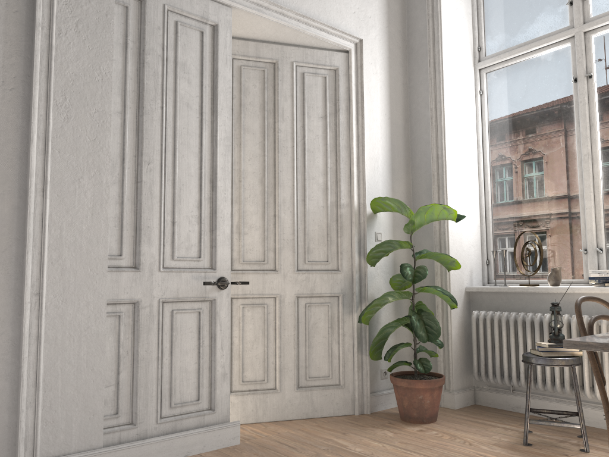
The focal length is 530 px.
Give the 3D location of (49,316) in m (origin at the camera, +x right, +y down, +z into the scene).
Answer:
(-1.28, 0.42, 2.64)

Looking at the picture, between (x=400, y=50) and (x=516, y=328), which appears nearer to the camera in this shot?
(x=516, y=328)

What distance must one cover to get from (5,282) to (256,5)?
237 cm

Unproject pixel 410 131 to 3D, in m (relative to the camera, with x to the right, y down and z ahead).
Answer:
(0.92, -0.89, 4.59)

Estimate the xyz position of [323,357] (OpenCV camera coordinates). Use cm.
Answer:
(14, 93, 393)

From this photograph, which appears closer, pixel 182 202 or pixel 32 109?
pixel 32 109

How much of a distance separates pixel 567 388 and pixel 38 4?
3.92m

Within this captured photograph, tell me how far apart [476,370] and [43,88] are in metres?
3.50

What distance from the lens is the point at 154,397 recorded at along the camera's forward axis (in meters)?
2.97

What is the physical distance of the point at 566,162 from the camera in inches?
159

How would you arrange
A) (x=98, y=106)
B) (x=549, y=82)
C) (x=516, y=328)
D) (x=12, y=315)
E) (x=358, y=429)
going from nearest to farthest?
(x=12, y=315)
(x=98, y=106)
(x=358, y=429)
(x=516, y=328)
(x=549, y=82)

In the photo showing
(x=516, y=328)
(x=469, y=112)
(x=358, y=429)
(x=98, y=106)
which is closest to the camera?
(x=98, y=106)

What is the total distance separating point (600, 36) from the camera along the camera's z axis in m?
3.90

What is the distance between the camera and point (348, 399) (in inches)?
155

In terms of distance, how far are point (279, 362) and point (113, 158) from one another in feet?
5.99

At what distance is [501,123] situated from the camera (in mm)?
4482

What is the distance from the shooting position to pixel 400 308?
434 cm

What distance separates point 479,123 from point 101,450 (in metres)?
3.80

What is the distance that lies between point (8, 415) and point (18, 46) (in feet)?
5.90

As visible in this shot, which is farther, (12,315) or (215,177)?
(215,177)

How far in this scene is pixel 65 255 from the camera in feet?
8.89

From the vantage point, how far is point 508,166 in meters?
4.41

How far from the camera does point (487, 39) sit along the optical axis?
4627 mm
